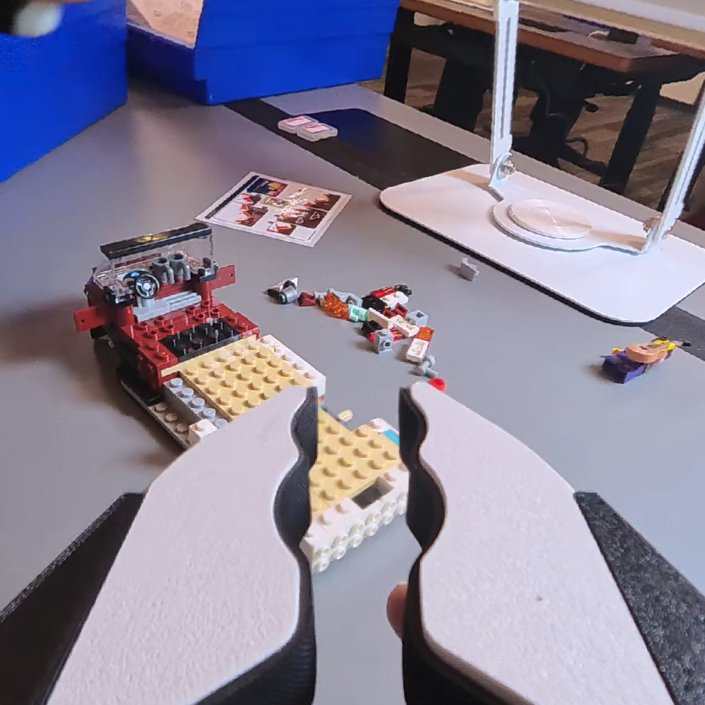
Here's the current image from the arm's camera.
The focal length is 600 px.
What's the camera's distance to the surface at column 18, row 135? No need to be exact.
Around 44 centimetres.
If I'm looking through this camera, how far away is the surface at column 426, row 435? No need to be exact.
Around 11 centimetres.
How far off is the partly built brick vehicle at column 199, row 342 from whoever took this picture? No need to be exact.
Around 26 centimetres.
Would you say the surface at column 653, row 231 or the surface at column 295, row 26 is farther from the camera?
The surface at column 295, row 26.
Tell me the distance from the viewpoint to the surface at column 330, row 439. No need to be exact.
Around 23 centimetres.
